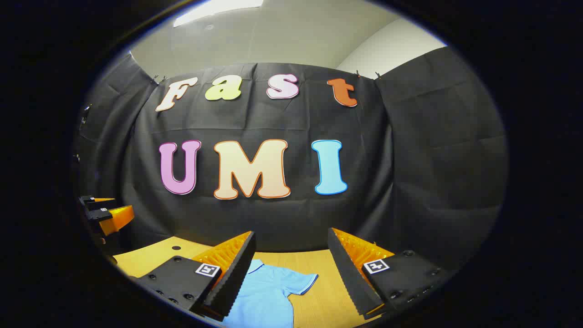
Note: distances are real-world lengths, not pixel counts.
the point at (259, 272) / the point at (319, 103) distance - 104.5cm
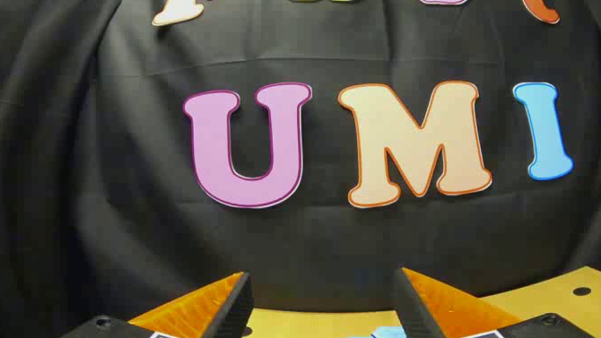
the point at (267, 46) / the point at (442, 152) distance - 51.2cm
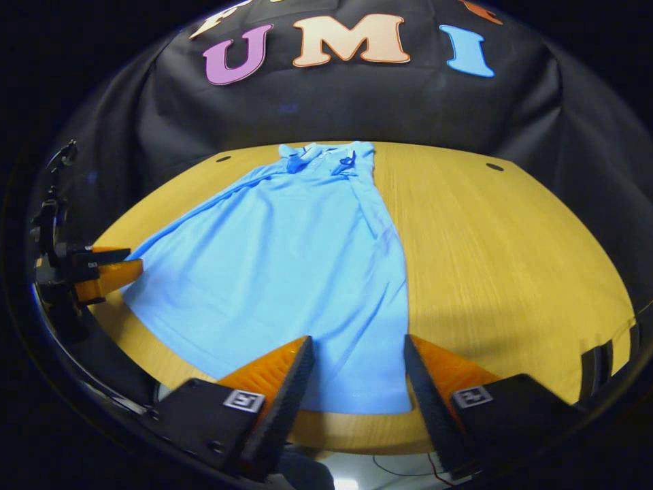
the point at (370, 109) / the light blue polo shirt at (288, 259) distance - 60.6cm
